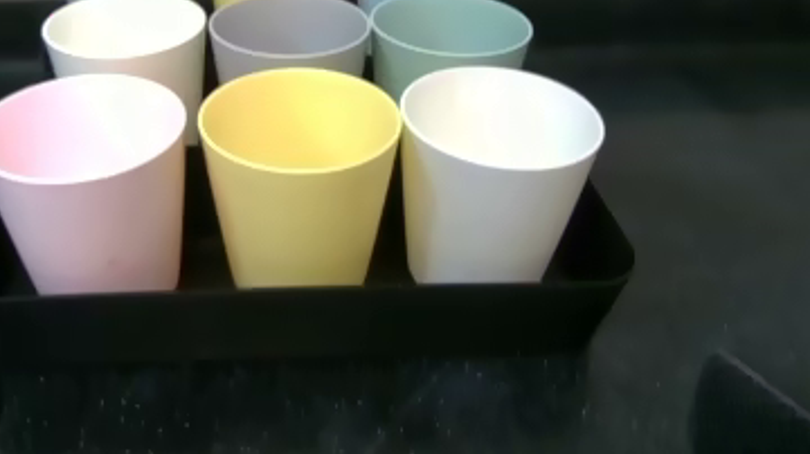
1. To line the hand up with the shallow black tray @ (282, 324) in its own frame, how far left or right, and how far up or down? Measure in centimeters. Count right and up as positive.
(-2.0, -11.1)
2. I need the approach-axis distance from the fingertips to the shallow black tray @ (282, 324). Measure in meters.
0.152
